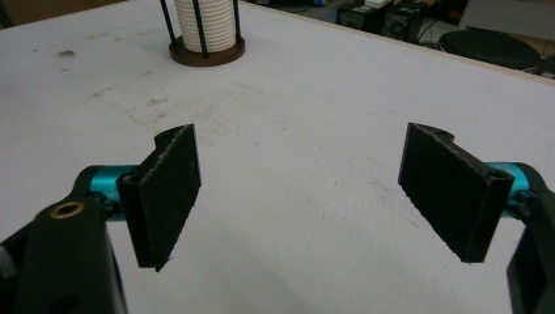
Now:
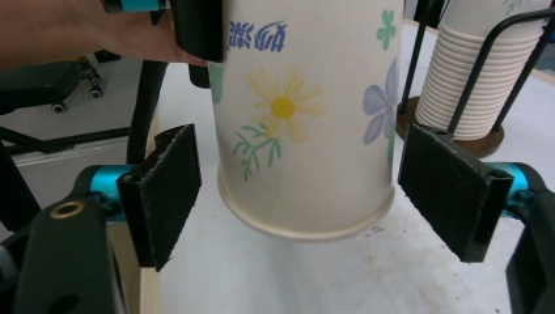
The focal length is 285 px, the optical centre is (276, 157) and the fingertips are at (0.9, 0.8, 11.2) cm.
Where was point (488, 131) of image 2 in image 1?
[234, 41]
